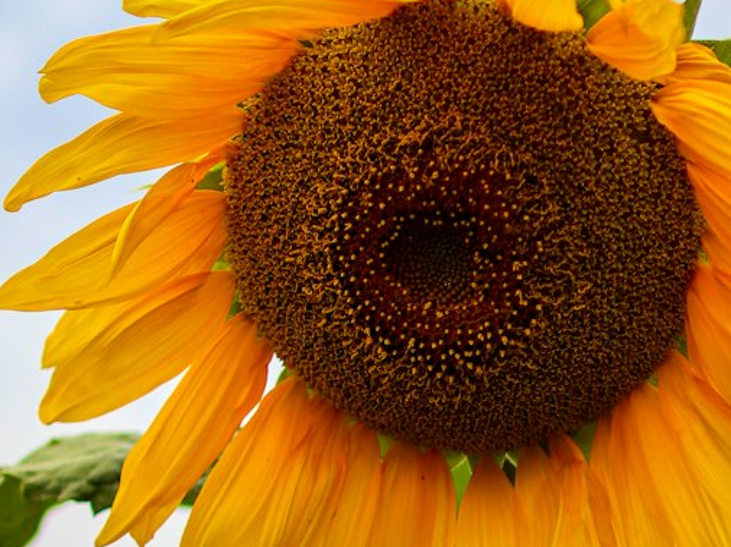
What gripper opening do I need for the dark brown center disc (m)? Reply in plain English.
Side to side, the width of the dark brown center disc is about 0.117 m.

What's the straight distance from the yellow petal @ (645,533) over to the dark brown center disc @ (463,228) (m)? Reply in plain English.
distance from the yellow petal @ (645,533) to the dark brown center disc @ (463,228) is roughly 0.088 m

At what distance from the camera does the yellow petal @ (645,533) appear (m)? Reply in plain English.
In camera coordinates, the yellow petal @ (645,533) has a depth of 0.595 m.

